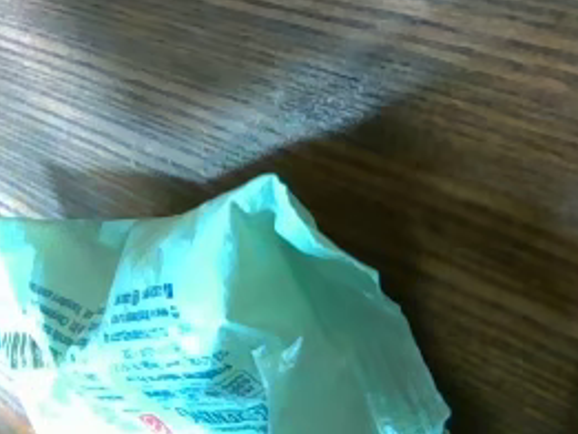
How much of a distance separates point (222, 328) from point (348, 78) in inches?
1.35

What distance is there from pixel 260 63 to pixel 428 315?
4.1 centimetres

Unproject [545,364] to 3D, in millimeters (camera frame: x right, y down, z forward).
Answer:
(33, 19, 87)

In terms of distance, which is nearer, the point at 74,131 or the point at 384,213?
the point at 384,213

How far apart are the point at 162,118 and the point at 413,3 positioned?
5.5 centimetres

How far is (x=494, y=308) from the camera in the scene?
89mm

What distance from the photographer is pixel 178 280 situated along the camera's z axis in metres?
0.097

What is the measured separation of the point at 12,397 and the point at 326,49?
0.714 feet

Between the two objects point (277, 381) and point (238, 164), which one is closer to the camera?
point (277, 381)

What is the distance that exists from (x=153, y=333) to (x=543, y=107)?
0.194 feet

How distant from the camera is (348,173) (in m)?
0.096

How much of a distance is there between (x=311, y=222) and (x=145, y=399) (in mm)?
38

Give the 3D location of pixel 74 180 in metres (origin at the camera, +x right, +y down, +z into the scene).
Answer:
(-0.043, -0.007, 0.151)

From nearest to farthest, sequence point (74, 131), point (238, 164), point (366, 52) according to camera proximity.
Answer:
point (366, 52)
point (238, 164)
point (74, 131)

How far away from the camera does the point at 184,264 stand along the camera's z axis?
0.096 m

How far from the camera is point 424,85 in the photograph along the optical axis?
0.265 ft

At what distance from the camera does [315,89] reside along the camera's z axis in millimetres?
93

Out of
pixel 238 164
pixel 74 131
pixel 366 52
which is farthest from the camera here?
pixel 74 131

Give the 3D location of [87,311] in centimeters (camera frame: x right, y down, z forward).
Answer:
(-3.1, 1.5, 11.5)

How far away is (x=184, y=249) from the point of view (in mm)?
97

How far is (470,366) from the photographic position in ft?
0.318

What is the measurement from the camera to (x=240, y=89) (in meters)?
0.103

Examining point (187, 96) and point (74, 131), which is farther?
point (74, 131)
